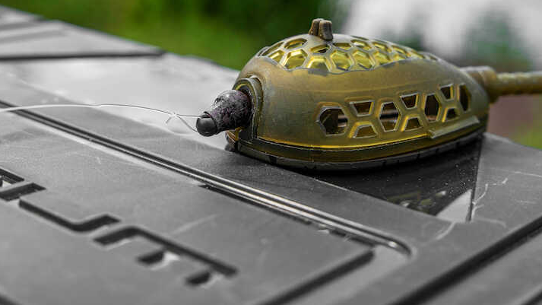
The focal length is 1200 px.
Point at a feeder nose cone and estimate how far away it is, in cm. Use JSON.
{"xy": [226, 113], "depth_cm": 22.3}
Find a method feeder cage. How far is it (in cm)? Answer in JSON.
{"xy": [357, 100], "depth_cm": 21.8}
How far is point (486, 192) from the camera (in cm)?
21.6
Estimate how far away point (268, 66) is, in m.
0.23
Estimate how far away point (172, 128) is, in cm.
24.1
